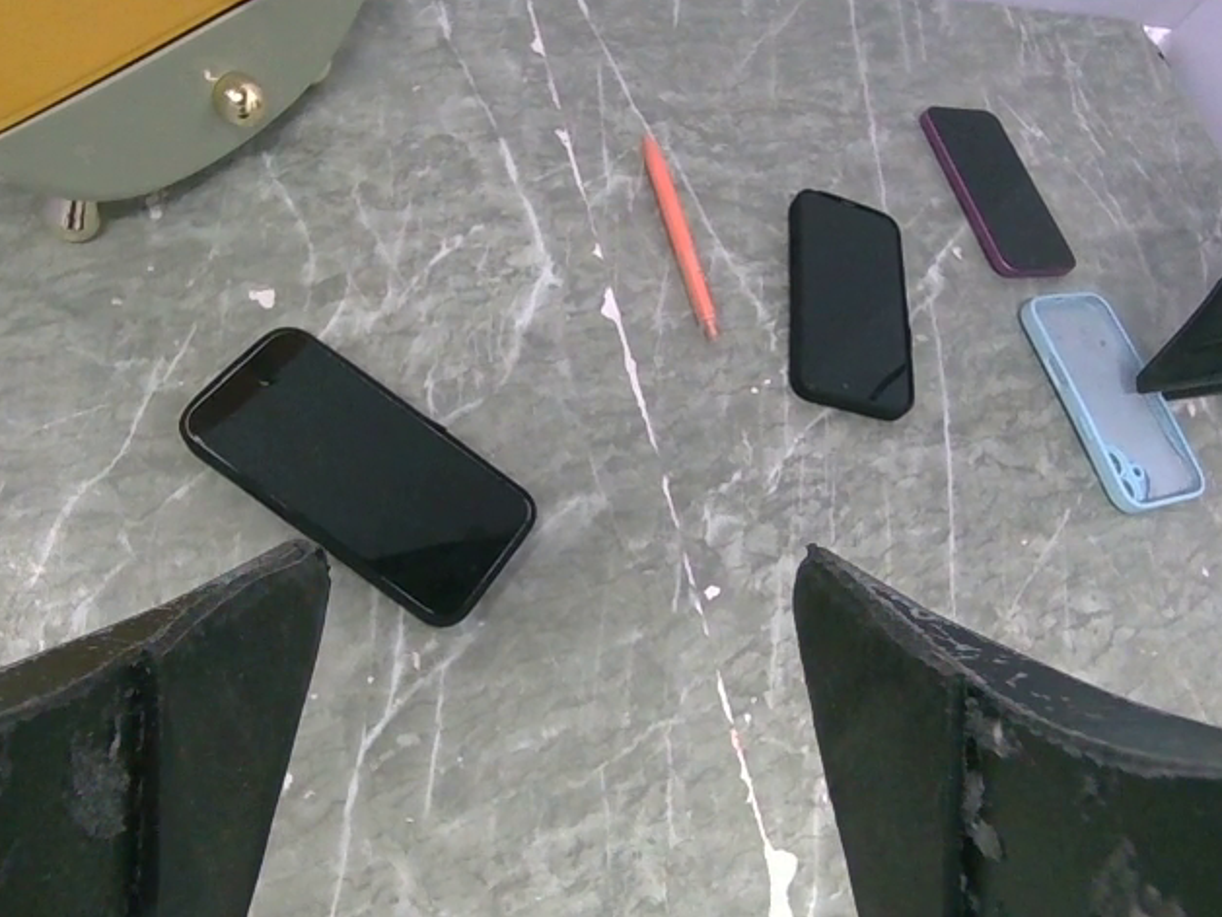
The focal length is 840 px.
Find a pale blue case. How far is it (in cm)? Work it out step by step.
Position in the image: (1143, 458)
Edges: (1060, 294), (1165, 505)
Size in the image = sqrt((1165 - 1060)^2 + (505 - 294)^2) = 236 px
Real size ≈ 15.6 cm
Distance = focal length * real size / size in the image = 840 * 15.6 / 236 = 55.5 cm
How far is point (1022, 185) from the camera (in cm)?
60.4
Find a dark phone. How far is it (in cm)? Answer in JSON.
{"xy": [851, 316], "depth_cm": 49.7}
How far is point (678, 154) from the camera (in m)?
0.53
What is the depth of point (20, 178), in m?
0.32
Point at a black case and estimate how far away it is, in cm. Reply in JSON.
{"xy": [855, 400], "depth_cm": 47.3}
